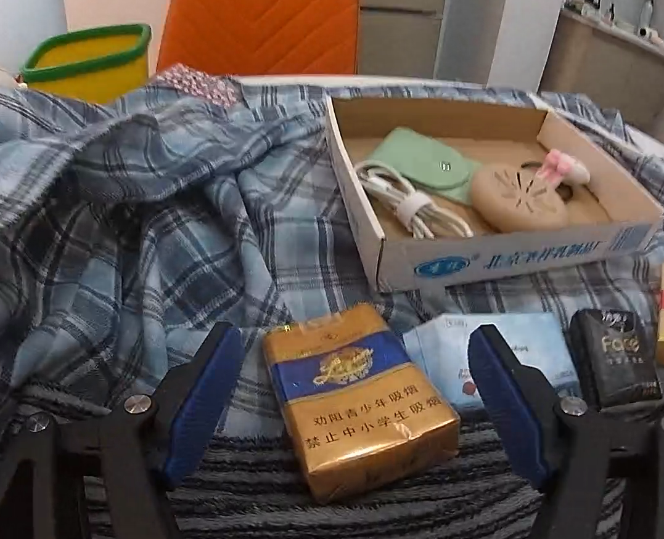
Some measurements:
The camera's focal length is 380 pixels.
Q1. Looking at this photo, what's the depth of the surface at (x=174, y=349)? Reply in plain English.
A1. Seen from the camera, the surface at (x=174, y=349) lies at a depth of 16.9 centimetres.

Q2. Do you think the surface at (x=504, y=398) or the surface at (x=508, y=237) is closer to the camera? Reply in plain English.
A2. The nearer to the camera, of the surface at (x=504, y=398) and the surface at (x=508, y=237), is the surface at (x=504, y=398).

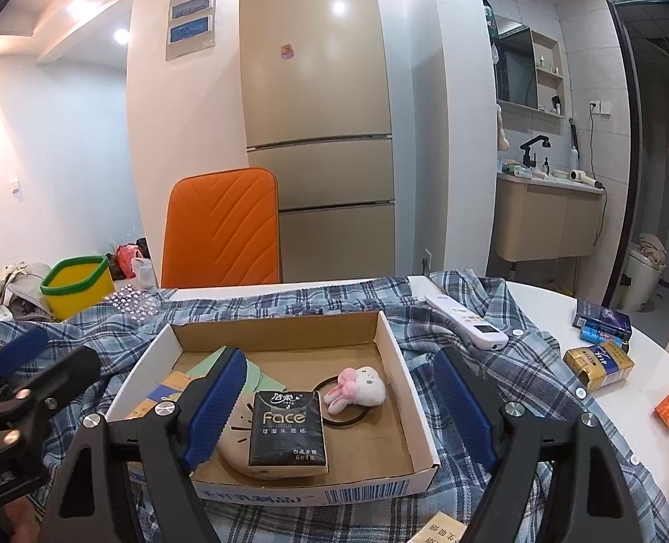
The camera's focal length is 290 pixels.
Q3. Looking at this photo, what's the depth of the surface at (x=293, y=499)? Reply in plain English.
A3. Seen from the camera, the surface at (x=293, y=499) lies at a depth of 12.9 centimetres.

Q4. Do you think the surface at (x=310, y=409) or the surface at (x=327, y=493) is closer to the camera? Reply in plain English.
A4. The nearer to the camera, of the surface at (x=310, y=409) and the surface at (x=327, y=493), is the surface at (x=327, y=493).

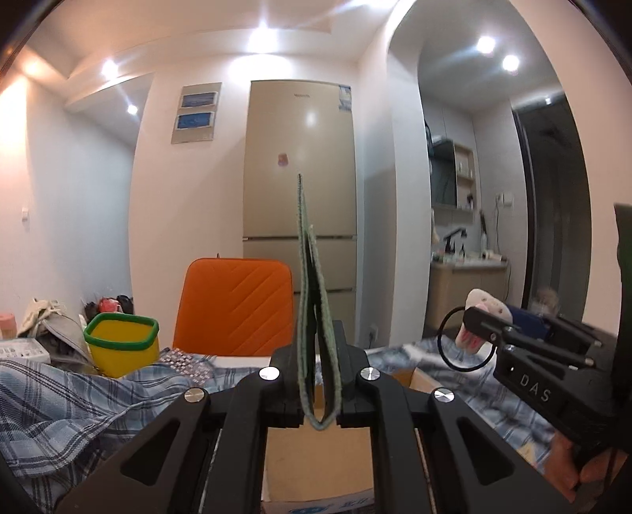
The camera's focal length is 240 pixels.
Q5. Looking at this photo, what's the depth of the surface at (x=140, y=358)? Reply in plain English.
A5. Seen from the camera, the surface at (x=140, y=358) lies at a depth of 28.3 centimetres.

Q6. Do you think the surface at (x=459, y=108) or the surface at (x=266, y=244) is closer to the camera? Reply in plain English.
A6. The nearer to the camera, of the surface at (x=459, y=108) and the surface at (x=266, y=244), is the surface at (x=266, y=244).

